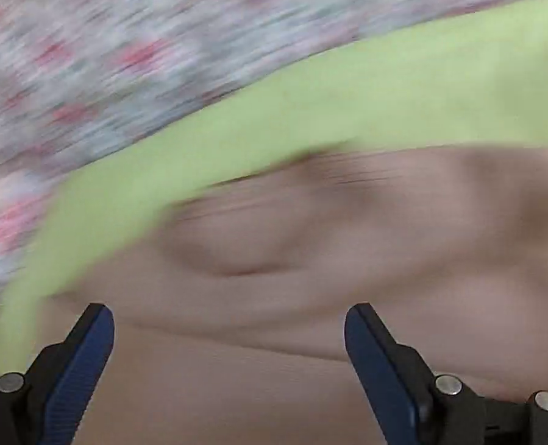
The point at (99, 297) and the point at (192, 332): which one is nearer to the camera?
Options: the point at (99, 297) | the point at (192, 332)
the point at (192, 332)
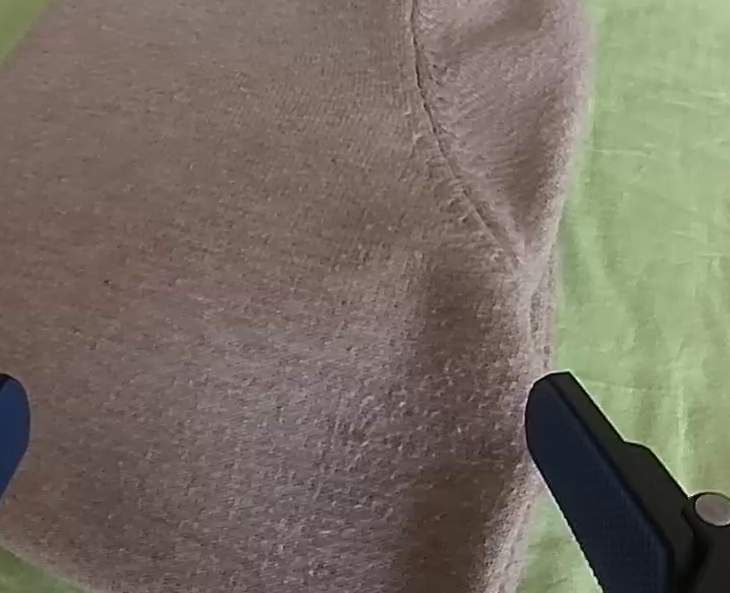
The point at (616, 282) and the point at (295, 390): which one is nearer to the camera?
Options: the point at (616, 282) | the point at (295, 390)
the point at (295, 390)
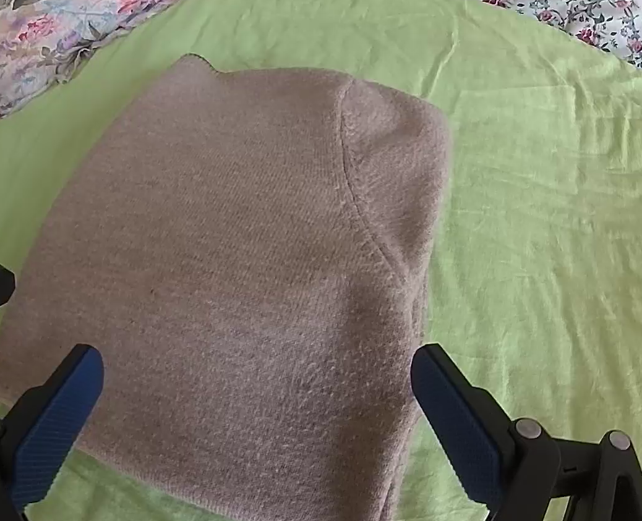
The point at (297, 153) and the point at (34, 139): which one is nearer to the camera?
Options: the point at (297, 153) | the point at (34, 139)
the point at (297, 153)
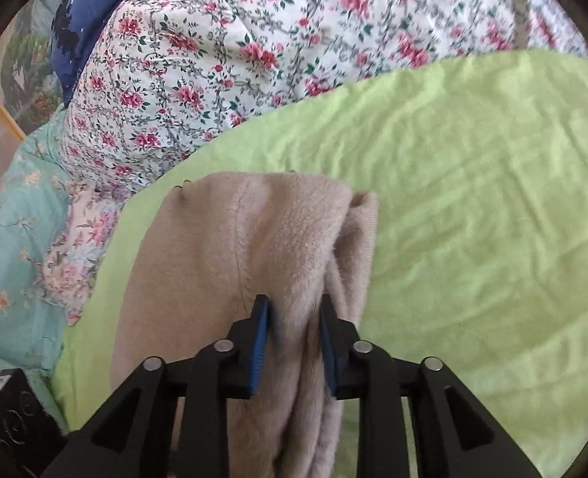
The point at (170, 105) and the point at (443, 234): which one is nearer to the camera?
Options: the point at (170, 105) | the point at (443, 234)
the point at (443, 234)
